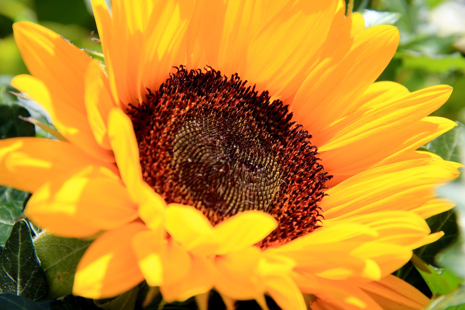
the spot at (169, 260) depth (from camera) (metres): 0.21
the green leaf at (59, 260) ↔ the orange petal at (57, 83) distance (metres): 0.06
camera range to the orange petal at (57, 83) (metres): 0.23
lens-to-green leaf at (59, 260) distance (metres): 0.23
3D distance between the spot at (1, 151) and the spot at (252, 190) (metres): 0.10
